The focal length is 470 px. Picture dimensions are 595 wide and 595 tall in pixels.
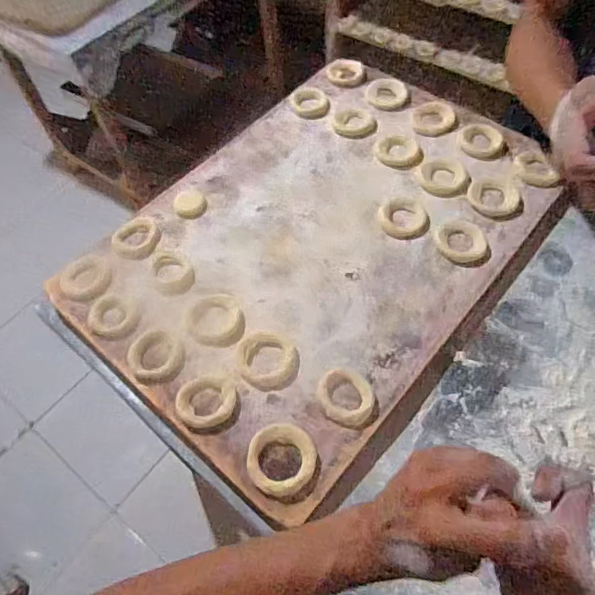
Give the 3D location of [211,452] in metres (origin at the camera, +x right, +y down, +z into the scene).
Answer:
(-0.087, 0.157, 0.474)

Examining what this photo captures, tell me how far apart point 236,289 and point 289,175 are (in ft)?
0.682

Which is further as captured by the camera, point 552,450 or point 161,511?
point 161,511

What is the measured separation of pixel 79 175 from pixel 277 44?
106.2 cm

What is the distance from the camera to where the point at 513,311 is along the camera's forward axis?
0.565m

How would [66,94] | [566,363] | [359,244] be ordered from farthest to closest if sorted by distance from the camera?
[66,94]
[359,244]
[566,363]

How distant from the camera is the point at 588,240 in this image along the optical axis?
0.616m

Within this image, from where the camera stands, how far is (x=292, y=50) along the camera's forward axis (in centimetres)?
204.0

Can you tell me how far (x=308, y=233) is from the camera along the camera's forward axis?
0.620 metres

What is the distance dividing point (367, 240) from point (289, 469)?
30.1 cm

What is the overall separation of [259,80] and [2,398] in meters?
1.618

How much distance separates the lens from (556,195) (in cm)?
61.7

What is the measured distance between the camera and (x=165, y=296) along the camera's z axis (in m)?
0.562

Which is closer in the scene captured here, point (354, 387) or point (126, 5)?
point (354, 387)

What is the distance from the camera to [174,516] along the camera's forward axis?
4.370 ft

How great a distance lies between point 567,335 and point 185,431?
446mm

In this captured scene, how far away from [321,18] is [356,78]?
1472 millimetres

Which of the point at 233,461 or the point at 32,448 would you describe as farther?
the point at 32,448

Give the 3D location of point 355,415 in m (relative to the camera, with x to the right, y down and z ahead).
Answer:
(0.060, 0.121, 0.479)

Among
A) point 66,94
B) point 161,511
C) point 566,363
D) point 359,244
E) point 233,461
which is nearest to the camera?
point 233,461

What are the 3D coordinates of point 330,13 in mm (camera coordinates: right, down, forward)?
(129, -1116, 1831)

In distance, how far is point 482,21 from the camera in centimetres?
154.5

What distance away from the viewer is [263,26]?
1.949 m
